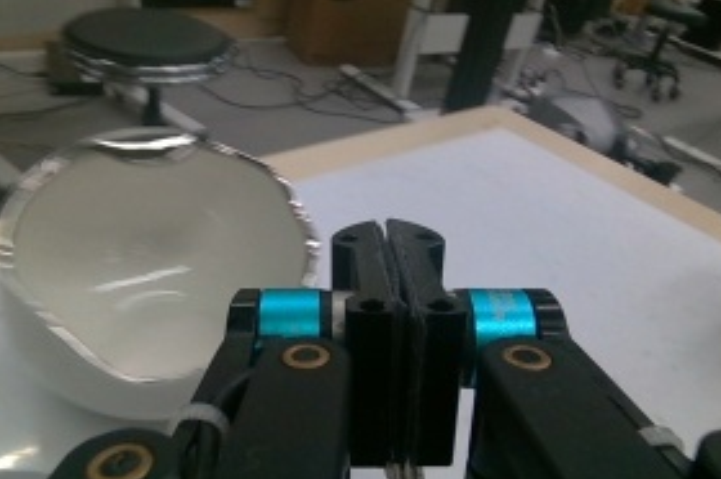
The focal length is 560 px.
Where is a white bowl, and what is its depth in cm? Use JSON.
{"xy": [153, 222], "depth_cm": 28.4}
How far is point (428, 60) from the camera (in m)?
2.76
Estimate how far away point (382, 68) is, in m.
2.62
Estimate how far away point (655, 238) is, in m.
0.50
